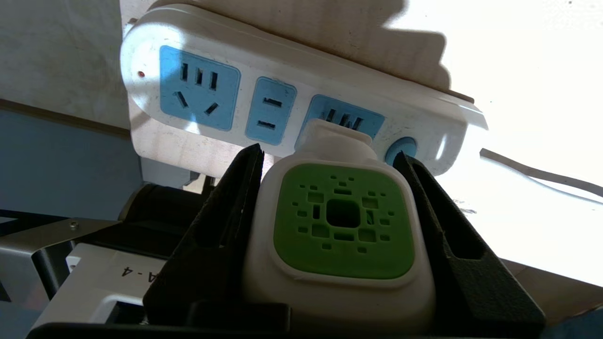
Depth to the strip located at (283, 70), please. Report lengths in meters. approx. 0.140 meters
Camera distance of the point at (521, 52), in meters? approx. 0.148 meters
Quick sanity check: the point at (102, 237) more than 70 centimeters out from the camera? no
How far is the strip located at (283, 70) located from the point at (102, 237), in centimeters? approx. 36.6 centimeters
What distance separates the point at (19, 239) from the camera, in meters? approx. 0.353 meters
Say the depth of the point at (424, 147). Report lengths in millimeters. approx. 158 millimeters
